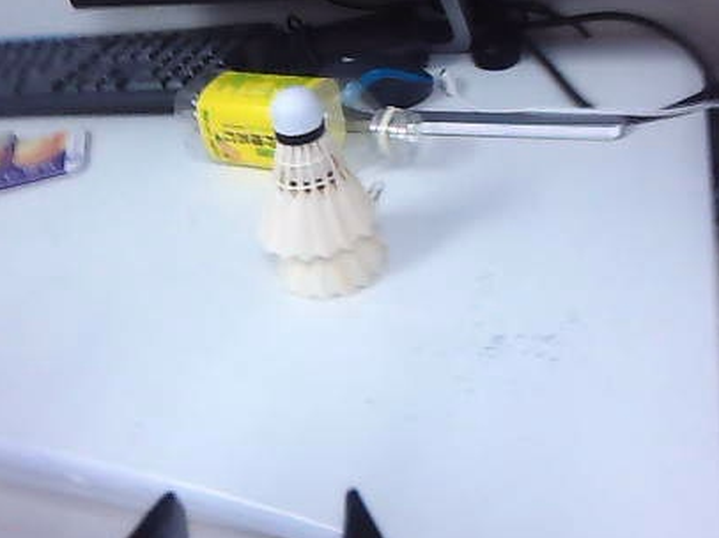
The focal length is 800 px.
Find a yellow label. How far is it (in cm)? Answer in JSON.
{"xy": [232, 107], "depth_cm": 53.6}
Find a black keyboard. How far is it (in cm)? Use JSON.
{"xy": [91, 75], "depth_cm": 69.7}
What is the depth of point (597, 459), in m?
0.323
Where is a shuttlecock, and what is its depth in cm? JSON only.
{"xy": [319, 222], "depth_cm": 41.3}
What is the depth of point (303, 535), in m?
0.328
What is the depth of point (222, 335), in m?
0.428
